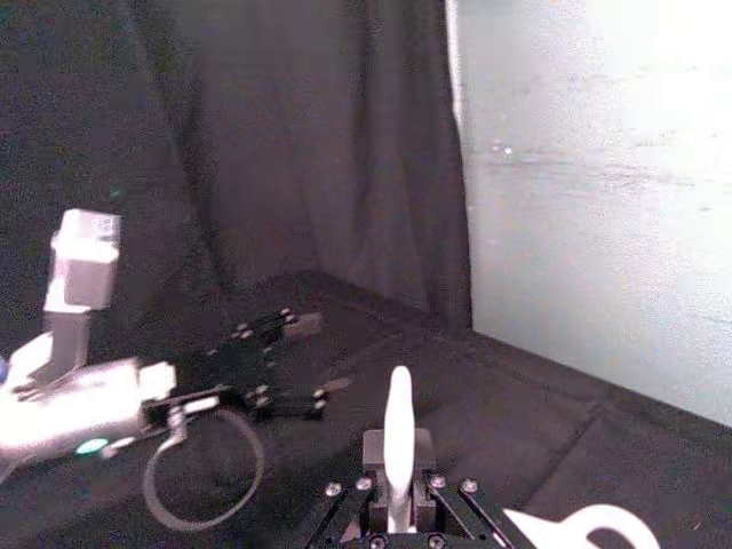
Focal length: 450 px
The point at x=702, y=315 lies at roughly 64.9cm from the camera.
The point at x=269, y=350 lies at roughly 37.5cm from the camera.
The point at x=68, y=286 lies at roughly 24.1cm from the camera.
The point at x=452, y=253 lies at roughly 91.0cm from the camera.
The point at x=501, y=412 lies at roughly 44.4cm from the camera.
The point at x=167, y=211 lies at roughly 72.9cm from the camera.
